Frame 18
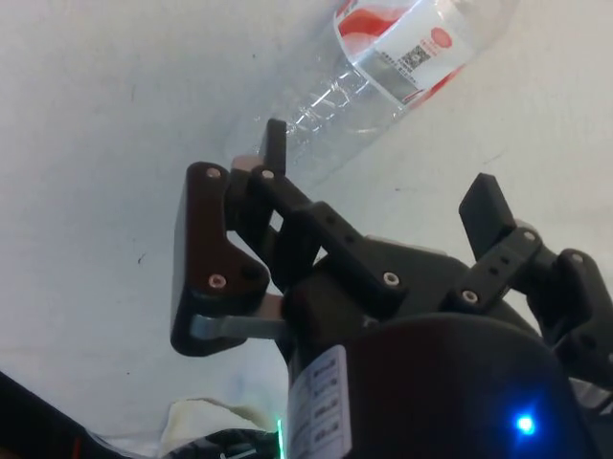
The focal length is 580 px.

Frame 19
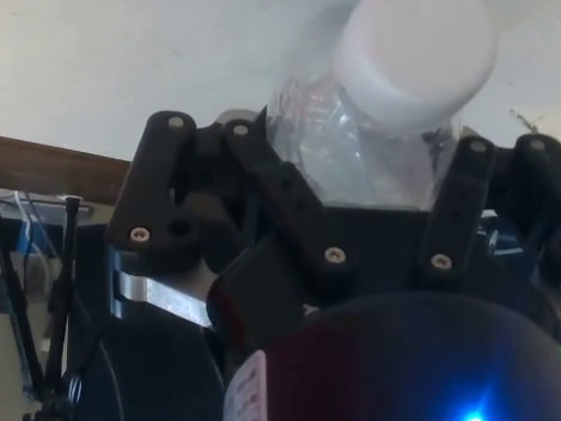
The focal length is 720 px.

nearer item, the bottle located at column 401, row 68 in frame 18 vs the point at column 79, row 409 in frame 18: the bottle located at column 401, row 68 in frame 18
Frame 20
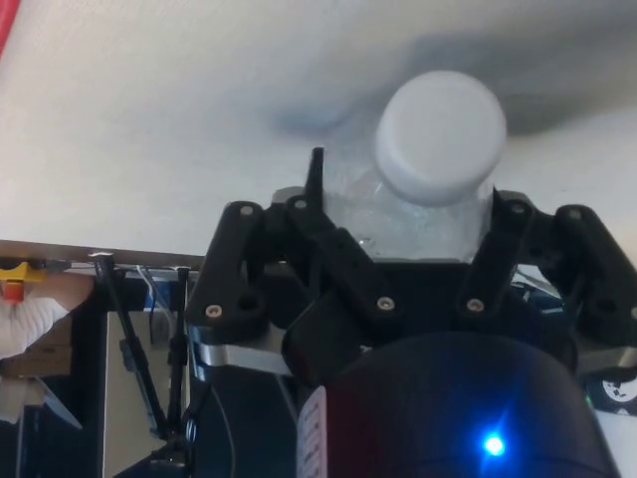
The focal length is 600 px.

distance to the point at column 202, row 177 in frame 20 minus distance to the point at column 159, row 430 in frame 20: -736 millimetres
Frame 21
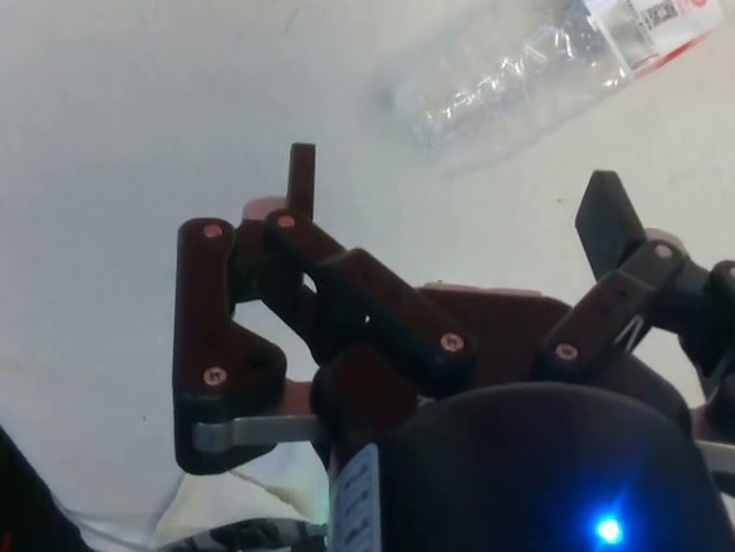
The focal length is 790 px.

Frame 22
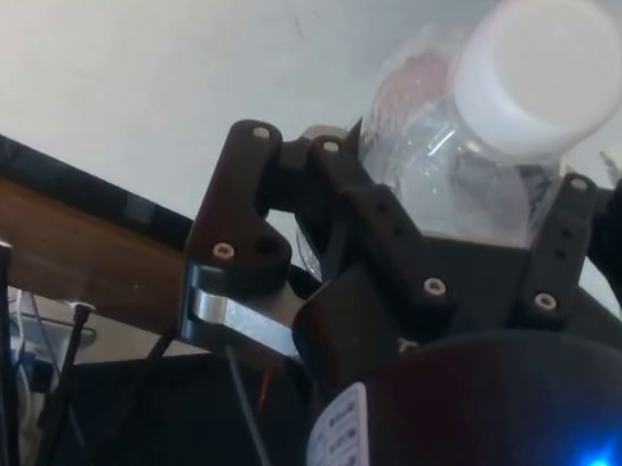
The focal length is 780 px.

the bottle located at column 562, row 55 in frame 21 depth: 376 millimetres
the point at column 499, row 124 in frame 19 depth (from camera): 507 millimetres
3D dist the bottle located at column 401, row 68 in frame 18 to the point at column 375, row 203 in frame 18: 173 millimetres
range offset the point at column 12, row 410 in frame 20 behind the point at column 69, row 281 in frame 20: 1358 millimetres
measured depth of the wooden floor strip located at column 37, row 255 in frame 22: 1024 millimetres
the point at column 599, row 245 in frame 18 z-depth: 531 millimetres
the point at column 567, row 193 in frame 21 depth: 507 millimetres
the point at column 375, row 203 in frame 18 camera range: 469 millimetres
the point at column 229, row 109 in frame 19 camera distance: 499 millimetres
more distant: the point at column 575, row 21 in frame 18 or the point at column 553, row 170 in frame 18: the point at column 553, row 170 in frame 18
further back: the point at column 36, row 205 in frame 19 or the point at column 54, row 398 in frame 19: the point at column 36, row 205 in frame 19
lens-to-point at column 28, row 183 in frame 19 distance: 1125 millimetres
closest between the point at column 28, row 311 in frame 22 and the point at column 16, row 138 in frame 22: the point at column 16, row 138 in frame 22
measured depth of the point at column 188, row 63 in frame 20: 186 millimetres
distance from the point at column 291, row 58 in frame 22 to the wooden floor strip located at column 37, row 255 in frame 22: 671 millimetres
